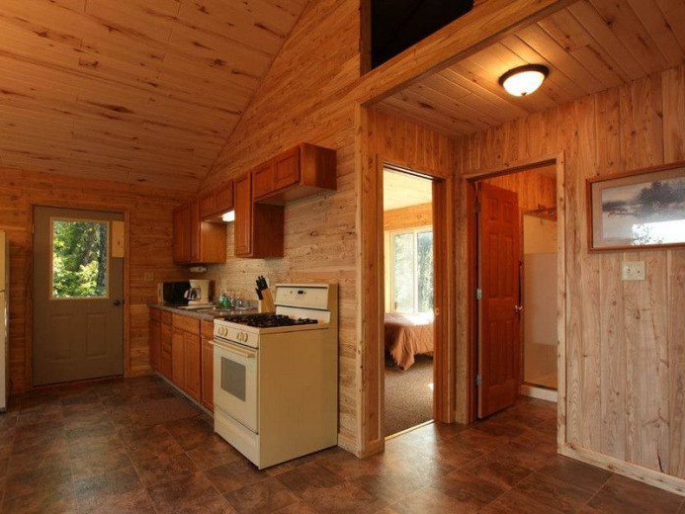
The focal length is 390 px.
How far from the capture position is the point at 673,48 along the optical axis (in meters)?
2.22

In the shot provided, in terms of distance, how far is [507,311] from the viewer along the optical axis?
3.79m

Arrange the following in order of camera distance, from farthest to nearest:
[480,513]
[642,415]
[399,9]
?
[399,9] > [642,415] > [480,513]

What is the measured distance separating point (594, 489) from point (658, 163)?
195cm

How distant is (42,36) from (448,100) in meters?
3.20

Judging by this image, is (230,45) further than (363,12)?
Yes

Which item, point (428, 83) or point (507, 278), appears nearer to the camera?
point (428, 83)

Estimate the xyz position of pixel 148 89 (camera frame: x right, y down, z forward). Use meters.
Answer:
(-1.87, -1.61, 3.70)

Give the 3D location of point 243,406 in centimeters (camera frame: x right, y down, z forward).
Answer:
(-67, 101, 263)

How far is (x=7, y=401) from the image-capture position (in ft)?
12.2

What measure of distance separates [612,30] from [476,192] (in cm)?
155

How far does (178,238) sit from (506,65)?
4.18m

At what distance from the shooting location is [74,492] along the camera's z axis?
2.19m

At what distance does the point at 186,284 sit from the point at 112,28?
2957 mm

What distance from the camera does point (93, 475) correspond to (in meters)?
2.37

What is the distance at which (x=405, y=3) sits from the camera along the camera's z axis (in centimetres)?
432

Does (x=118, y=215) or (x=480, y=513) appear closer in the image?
(x=480, y=513)

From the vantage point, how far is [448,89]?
2622 millimetres

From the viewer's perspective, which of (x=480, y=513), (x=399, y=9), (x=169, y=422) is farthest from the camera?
(x=399, y=9)

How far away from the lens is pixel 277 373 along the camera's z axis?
256cm

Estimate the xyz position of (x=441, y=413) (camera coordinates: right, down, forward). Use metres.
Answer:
(0.83, 1.33, 3.39)

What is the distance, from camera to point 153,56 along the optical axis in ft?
11.2

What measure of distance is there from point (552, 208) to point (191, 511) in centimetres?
450
